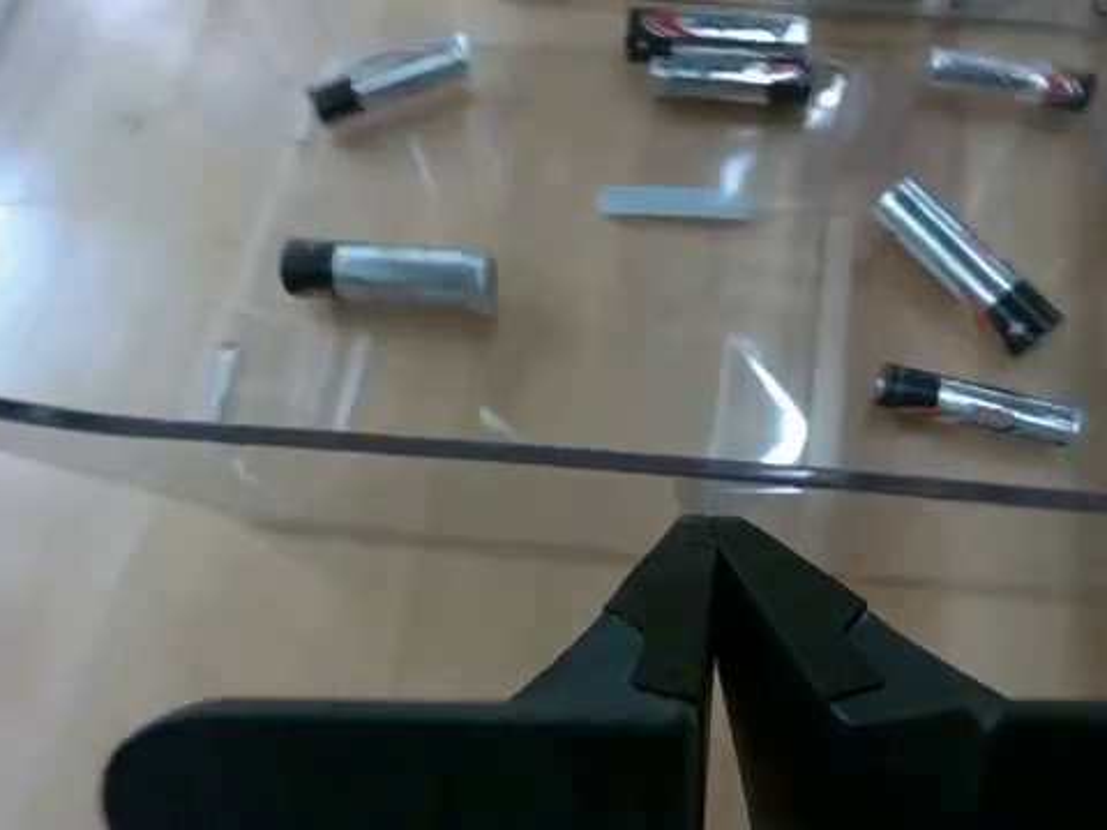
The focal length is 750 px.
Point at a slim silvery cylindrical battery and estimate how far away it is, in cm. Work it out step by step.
Pixel: (443, 277)
Endpoints: (282, 264), (496, 283)
Apparent size = sqrt((496 - 282)^2 + (283 - 264)^2) = 215 px
Real size: about 5.6 cm
Depth = focal length * real size / apparent size = 750 * 5.6 / 215 = 19.5 cm
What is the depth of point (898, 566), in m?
0.168
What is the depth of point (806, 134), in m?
0.212
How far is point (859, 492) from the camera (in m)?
0.174
